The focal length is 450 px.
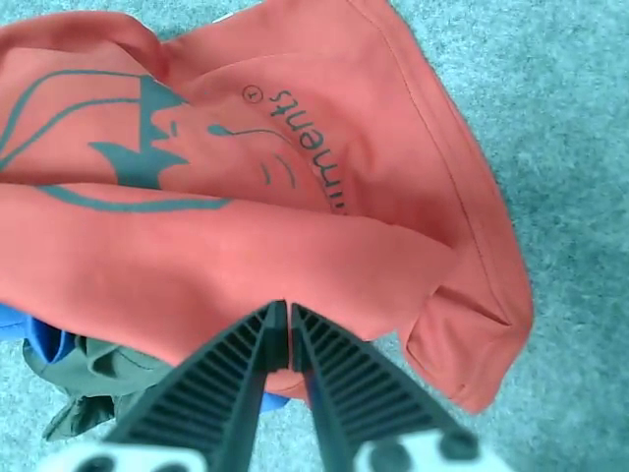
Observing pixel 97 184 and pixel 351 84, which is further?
pixel 351 84

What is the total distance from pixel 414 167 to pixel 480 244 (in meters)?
0.053

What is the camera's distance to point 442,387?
9.14 inches

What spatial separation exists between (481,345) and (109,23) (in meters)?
0.241

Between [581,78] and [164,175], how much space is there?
220mm

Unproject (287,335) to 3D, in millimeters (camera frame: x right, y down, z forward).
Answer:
(-5, 28, 123)

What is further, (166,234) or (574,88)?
(574,88)

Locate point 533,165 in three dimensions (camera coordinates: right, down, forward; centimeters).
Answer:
(12.2, -3.6, 24.1)

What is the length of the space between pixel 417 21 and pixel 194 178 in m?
0.161

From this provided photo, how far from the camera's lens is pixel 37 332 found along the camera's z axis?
0.147 m

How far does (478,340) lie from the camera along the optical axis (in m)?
0.228

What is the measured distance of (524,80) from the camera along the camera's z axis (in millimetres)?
247

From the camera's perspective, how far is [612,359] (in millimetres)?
235

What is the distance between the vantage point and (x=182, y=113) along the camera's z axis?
0.181m

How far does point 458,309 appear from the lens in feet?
0.752

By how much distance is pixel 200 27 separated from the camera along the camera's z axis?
26.3 centimetres
